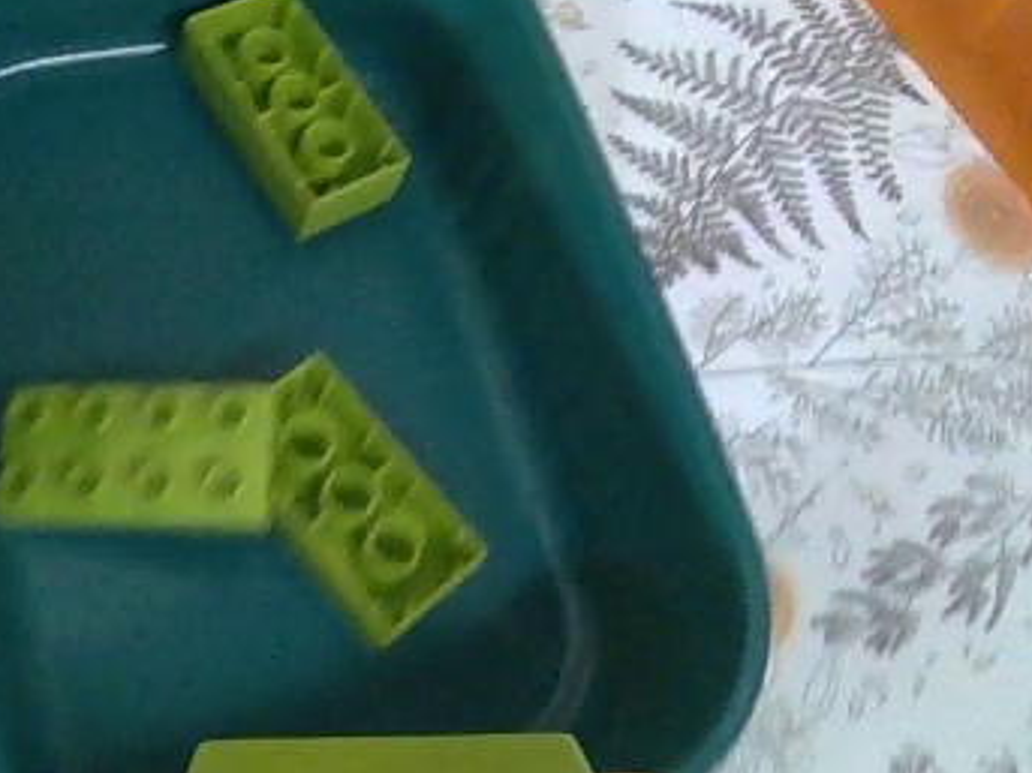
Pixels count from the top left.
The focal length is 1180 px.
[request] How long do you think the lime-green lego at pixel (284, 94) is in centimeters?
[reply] Approx. 6.8 centimeters
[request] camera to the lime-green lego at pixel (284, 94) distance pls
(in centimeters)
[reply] Approx. 31.8 centimeters
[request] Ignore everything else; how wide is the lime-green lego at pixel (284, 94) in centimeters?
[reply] Approx. 3.7 centimeters
